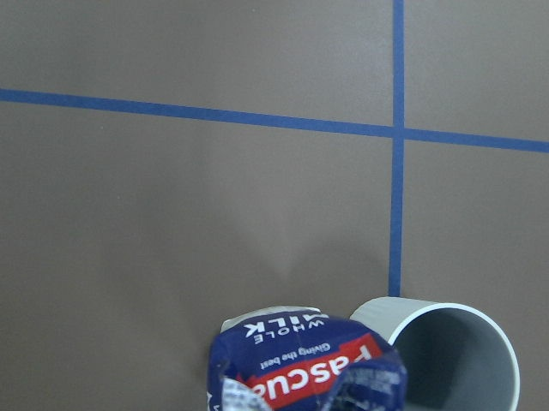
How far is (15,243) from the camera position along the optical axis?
0.30 m

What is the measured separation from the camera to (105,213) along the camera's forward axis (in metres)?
0.31

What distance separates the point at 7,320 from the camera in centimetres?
29.3

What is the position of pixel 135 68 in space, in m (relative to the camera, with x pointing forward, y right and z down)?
(0.328, -0.114, -0.115)

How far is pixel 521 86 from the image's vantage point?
360mm

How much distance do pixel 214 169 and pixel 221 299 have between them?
0.338 ft

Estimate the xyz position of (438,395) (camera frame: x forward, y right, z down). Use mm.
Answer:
(288, 119, 136)

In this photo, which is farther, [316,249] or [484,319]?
[316,249]

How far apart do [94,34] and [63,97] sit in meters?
0.06

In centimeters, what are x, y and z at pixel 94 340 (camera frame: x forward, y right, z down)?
(29.7, -13.4, 9.9)

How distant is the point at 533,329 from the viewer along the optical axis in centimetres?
33.1

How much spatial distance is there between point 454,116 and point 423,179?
6.5cm

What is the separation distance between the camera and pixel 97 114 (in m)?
0.32

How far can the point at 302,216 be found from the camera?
0.33 m

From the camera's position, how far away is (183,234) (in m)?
0.31

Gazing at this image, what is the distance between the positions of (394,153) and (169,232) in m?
0.20

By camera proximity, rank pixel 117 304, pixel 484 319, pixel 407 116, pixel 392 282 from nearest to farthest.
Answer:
pixel 484 319, pixel 117 304, pixel 392 282, pixel 407 116

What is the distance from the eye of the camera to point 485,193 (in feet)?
1.12

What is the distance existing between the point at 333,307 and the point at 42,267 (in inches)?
8.85

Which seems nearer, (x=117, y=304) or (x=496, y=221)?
(x=117, y=304)

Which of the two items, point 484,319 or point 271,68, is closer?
point 484,319

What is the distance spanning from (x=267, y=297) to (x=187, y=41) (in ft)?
0.73

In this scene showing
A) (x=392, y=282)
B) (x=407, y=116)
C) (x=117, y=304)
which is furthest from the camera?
(x=407, y=116)
